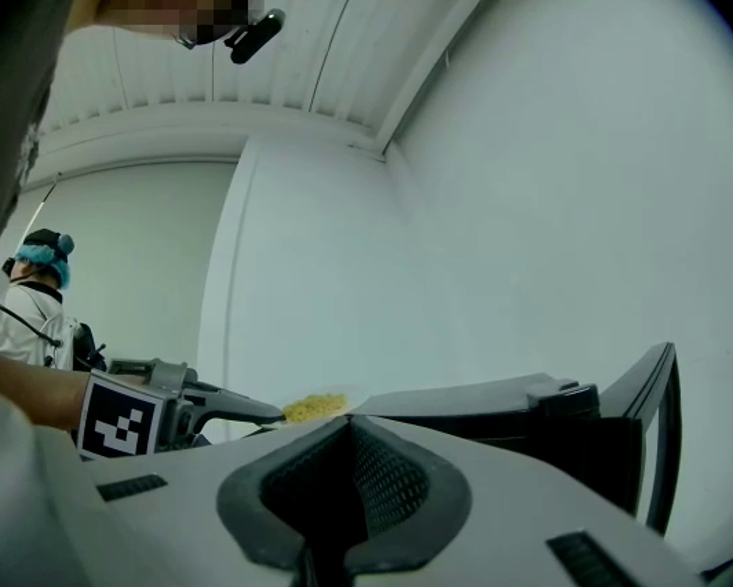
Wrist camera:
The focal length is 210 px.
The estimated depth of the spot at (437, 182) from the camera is 116.4 centimeters.
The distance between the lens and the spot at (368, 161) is 154.3 centimeters.
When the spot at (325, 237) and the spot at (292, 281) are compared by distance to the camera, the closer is the spot at (292, 281).
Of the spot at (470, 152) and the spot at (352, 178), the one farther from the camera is the spot at (352, 178).
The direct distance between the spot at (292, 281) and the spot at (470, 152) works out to 110.9 centimeters.
